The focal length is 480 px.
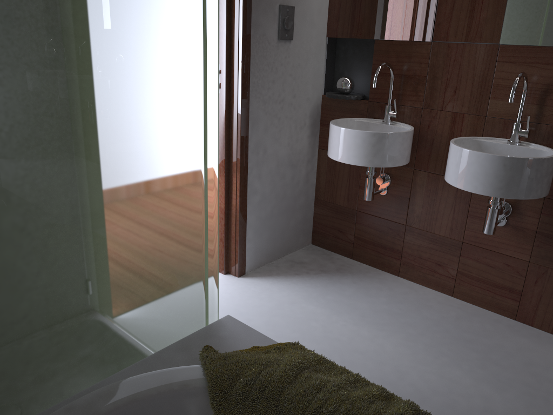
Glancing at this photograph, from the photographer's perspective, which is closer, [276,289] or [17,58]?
[17,58]

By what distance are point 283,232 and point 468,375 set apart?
1.29m

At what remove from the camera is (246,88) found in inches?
91.8

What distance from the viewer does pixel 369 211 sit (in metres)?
2.77

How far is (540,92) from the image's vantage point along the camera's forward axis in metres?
2.06

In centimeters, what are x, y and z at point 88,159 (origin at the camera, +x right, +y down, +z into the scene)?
(-40, -10, 101)

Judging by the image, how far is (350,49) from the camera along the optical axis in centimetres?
275

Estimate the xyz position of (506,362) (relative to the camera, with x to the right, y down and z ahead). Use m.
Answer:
(0.98, 0.66, 2.03)

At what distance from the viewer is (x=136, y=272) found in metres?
1.18

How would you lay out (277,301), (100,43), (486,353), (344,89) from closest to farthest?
1. (100,43)
2. (486,353)
3. (277,301)
4. (344,89)

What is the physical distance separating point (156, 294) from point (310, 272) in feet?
5.20

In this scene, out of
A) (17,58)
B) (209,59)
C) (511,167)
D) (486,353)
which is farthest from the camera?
(486,353)

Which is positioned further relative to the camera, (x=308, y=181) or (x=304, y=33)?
(x=308, y=181)

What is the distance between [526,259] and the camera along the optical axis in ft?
7.38

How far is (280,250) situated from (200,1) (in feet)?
6.30

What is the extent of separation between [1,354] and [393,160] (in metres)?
1.78

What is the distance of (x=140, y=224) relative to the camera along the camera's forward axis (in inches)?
45.4

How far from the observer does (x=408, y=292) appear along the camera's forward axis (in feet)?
8.45

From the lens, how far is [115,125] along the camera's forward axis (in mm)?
1038

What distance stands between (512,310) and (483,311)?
0.43 feet

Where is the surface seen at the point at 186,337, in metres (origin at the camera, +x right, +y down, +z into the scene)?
(-0.25, 0.37, 1.34)

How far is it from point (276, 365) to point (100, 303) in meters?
0.44

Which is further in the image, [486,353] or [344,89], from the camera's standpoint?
[344,89]
